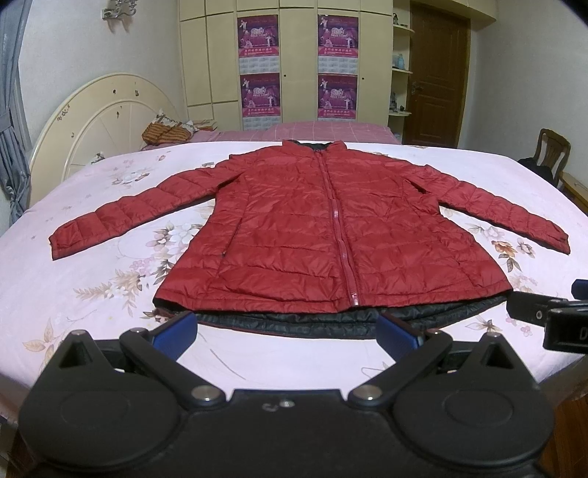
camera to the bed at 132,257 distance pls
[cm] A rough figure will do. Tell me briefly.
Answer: The range from the camera to the bed at 132,257 is 40 cm.
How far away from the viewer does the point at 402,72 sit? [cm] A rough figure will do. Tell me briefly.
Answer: The point at 402,72 sits 240 cm from the camera.
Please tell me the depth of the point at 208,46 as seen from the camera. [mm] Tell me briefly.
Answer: Seen from the camera, the point at 208,46 lies at a depth of 2051 mm.
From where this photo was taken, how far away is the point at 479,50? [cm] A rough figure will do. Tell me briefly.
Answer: The z-distance from the camera to the point at 479,50 is 203 cm.
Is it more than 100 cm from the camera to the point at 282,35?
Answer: Yes
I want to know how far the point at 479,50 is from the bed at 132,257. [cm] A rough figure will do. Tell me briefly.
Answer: The point at 479,50 and the bed at 132,257 are 385 cm apart.
